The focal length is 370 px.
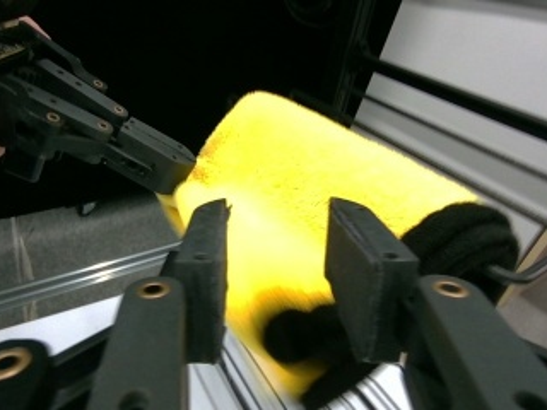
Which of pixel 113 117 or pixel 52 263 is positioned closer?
pixel 113 117

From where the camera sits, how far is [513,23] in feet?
3.711

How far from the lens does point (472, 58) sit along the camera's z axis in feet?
4.063

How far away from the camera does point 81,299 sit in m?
1.192

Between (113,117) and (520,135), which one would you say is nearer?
(113,117)

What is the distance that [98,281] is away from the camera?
1.252 metres

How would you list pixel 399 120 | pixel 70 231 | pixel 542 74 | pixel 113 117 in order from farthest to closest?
pixel 399 120 > pixel 70 231 > pixel 542 74 > pixel 113 117

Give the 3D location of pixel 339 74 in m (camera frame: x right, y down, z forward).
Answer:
(0.222, -0.448, 1.290)

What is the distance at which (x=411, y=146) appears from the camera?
59.22 inches

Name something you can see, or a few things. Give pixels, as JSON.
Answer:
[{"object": "cloth", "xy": [294, 171]}]

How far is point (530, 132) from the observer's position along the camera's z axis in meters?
0.898

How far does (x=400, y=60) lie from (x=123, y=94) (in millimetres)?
1014

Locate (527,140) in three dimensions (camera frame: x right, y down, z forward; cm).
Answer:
(76.8, -19.5, 118.4)

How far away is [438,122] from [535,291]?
74.6 centimetres

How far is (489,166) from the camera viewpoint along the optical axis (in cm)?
128.3

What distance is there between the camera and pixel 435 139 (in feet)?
4.660

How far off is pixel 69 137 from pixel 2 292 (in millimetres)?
1257

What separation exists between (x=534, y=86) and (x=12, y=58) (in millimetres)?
1324
